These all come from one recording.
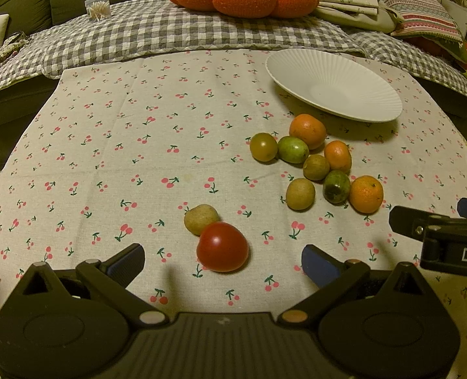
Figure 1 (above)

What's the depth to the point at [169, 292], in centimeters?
16.8 cm.
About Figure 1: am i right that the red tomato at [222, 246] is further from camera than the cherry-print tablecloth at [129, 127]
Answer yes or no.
No.
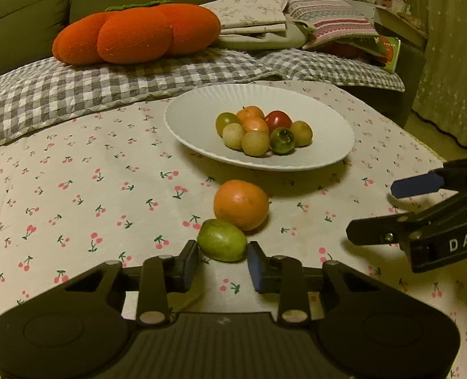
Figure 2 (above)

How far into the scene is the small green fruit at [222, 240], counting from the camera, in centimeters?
14.9 cm.
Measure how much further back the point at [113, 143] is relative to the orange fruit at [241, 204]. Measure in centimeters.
9.6 cm.
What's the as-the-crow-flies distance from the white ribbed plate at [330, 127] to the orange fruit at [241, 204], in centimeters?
17.3 cm.
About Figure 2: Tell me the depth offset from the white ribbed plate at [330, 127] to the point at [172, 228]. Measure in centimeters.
-8.8 cm.
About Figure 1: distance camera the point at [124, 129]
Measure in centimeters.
27.9 cm.
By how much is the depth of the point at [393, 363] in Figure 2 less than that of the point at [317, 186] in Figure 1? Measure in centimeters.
19.6 cm.
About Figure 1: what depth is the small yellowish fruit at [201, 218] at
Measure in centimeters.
18.6 cm.
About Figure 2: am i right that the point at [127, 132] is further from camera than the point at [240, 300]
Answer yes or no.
Yes.
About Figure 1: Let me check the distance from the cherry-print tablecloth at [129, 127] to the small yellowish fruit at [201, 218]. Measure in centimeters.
17.6 cm.
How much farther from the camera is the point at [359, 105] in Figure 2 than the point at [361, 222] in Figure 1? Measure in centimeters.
19.5 cm.
